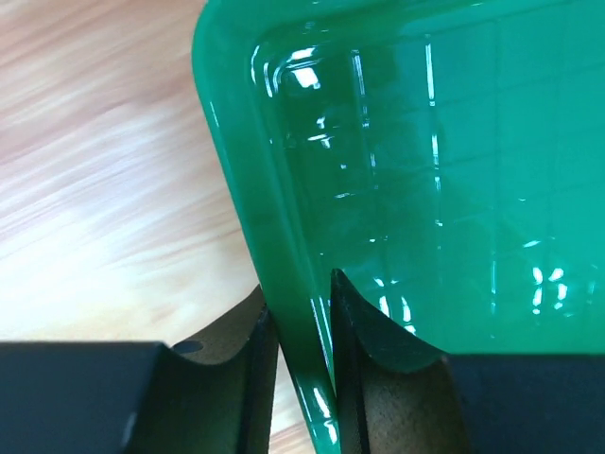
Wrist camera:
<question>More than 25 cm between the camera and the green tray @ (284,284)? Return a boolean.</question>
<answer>False</answer>
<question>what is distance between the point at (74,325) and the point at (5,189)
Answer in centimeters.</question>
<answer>About 6.1 cm</answer>
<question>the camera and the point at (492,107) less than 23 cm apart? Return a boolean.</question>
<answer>True</answer>
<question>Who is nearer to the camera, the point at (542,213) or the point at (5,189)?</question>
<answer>The point at (5,189)</answer>
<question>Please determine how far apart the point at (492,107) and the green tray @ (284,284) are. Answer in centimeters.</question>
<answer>About 10.6 cm</answer>
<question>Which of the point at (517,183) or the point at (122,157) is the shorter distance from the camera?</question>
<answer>The point at (122,157)</answer>
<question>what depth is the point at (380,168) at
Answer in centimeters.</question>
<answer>About 14.5 cm</answer>
